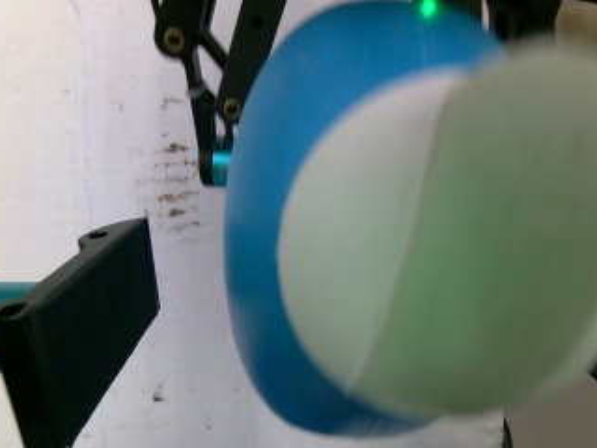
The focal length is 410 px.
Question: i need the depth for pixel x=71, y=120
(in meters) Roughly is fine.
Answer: about 0.29 meters

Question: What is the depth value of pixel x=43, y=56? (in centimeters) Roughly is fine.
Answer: about 29 centimeters

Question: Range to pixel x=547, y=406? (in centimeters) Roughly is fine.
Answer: about 30 centimeters

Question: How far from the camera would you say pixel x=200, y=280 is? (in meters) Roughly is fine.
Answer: about 0.29 meters

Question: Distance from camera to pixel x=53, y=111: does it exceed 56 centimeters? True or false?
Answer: false

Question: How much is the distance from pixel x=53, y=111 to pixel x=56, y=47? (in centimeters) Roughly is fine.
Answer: about 4 centimeters

